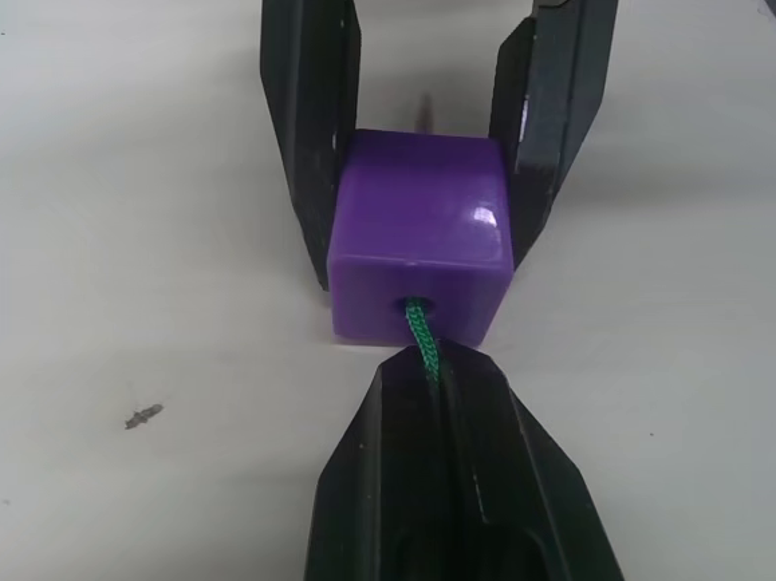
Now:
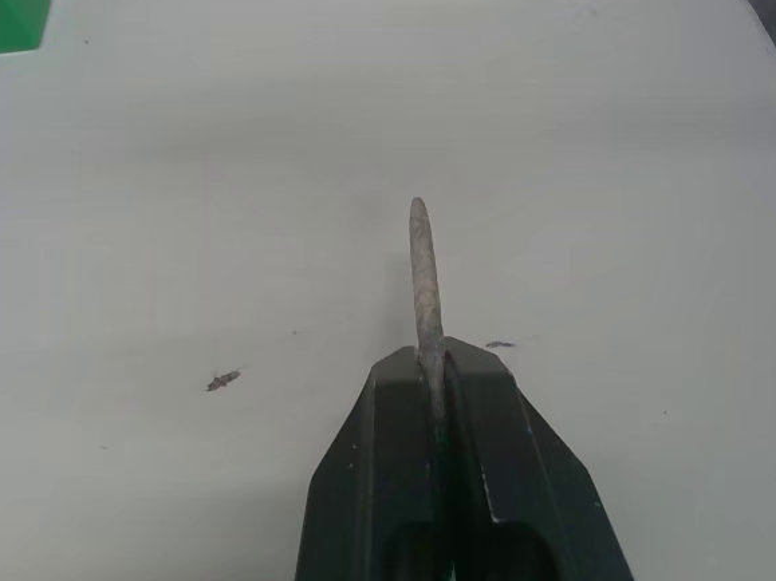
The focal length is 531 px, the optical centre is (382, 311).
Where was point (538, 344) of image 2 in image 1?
hidden
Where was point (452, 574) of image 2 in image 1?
on the gripper
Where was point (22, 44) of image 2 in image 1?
out of view
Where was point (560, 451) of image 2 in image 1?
on the gripper
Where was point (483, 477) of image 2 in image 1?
on the gripper
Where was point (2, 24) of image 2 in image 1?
out of view
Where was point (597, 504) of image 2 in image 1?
on the gripper
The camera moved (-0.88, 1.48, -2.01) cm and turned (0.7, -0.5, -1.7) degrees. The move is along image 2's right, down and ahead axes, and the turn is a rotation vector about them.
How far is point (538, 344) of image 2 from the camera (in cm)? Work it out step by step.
Same point in image 1: hidden, so can't triangulate
Estimated depth: about 12.3 cm
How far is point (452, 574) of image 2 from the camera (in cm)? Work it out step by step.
Same point in image 1: it moves with the camera, so can't triangulate
Estimated depth: about 7.4 cm
